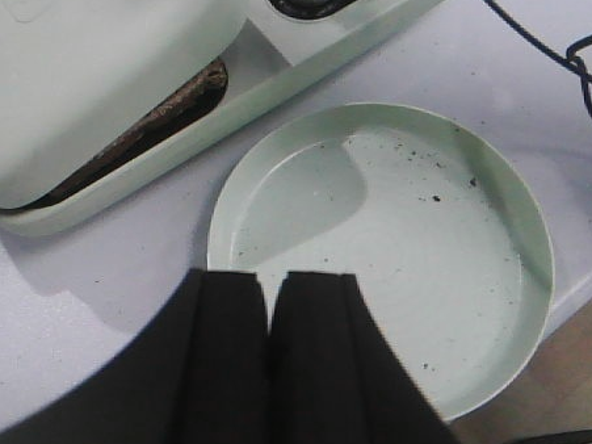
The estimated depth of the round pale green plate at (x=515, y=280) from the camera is thirty-six centimetres.
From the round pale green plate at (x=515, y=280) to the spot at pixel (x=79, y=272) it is twenty-four centimetres.
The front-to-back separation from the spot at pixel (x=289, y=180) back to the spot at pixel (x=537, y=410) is sixty-five centimetres.
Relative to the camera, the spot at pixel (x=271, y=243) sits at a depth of thirty-seven centimetres.
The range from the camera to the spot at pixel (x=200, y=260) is thirty-eight centimetres.
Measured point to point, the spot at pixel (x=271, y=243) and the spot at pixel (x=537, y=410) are eighty-two centimetres apart.
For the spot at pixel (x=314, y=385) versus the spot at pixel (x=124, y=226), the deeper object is the spot at pixel (x=124, y=226).
